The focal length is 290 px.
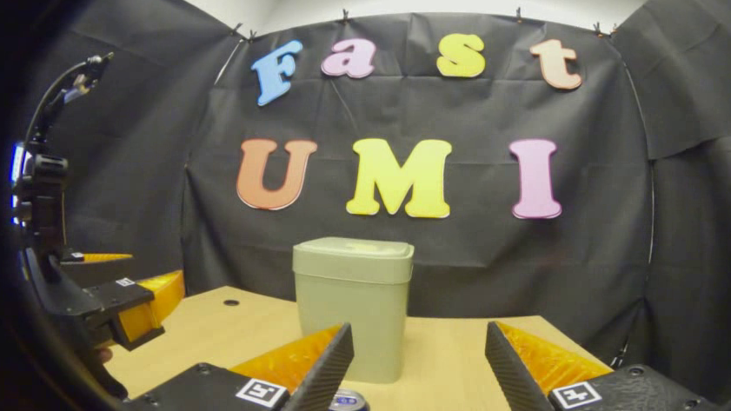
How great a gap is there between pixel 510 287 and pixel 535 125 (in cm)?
64.8

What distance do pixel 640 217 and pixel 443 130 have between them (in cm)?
82.0

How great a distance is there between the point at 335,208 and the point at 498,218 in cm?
56.2

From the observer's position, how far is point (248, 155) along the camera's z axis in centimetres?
106.2

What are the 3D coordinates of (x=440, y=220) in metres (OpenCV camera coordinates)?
(0.248, 0.057, 0.900)

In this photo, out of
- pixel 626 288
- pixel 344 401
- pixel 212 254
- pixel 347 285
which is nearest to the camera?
pixel 344 401

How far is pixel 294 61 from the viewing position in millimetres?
1114

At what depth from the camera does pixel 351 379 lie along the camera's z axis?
0.45 meters

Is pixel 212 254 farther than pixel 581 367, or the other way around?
pixel 212 254

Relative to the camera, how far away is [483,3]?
882 millimetres

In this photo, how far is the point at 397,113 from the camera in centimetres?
99.7

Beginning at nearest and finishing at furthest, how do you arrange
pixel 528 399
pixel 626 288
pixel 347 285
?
pixel 528 399 < pixel 347 285 < pixel 626 288

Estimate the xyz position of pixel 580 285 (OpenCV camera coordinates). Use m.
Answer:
(0.706, 0.317, 0.687)

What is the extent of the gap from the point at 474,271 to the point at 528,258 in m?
0.19

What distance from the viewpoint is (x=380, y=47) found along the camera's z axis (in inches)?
40.76

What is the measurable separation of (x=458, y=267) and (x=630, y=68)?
1.16 m

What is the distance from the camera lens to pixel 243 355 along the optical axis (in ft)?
1.64

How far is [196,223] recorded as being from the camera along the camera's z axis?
1037mm

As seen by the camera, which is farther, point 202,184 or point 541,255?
point 202,184

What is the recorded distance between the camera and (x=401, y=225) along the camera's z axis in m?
0.94

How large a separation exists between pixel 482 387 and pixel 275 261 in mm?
829

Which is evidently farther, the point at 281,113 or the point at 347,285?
the point at 281,113

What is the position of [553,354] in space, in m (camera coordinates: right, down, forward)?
(0.083, 0.082, 0.090)
